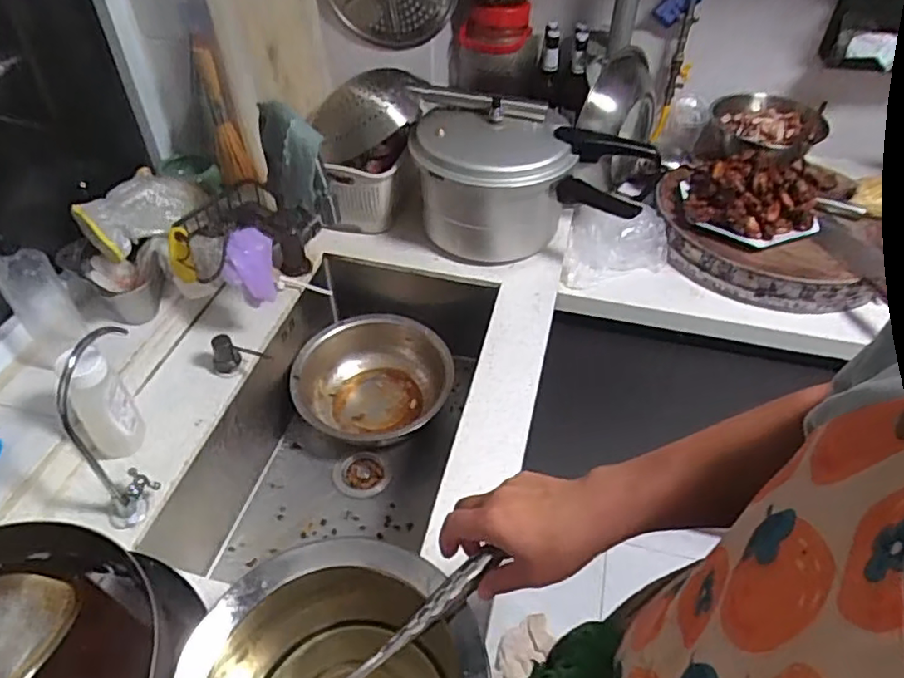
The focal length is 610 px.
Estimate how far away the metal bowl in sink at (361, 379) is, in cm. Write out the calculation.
Edge pixels: (288, 380), (454, 379)
True size: about 32.5 cm
Size in pixels = sqrt((454 - 288)^2 + (380 - 379)^2) = 166 px
Distance from the camera = focal length * true size / size in pixels = 610 * 32.5 / 166 = 119.4 cm
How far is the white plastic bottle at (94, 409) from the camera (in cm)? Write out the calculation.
Edge pixels: (72, 350), (126, 457)
True size: about 16.0 cm
Size in pixels = sqrt((126 - 72)^2 + (457 - 350)^2) = 120 px
Distance from the camera = focal length * true size / size in pixels = 610 * 16.0 / 120 = 81.3 cm
